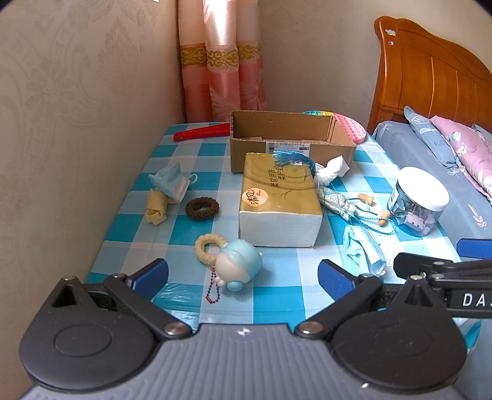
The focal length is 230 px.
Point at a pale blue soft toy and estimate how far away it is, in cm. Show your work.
Position in the image: (240, 261)
Endpoints: (218, 285), (252, 245)
Span in pixels = √((252 − 218)² + (285 − 245)²) = 52 px
Physical span ≈ 5.5 cm
Depth = focal length × physical span ÷ span in pixels = 230 × 5.5 ÷ 52 = 24.3 cm
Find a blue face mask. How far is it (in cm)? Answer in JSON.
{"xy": [361, 246], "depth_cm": 24.6}
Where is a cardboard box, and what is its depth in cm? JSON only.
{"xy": [318, 136], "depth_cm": 48.6}
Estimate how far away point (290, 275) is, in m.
0.255
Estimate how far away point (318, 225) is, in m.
0.255
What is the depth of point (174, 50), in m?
0.536
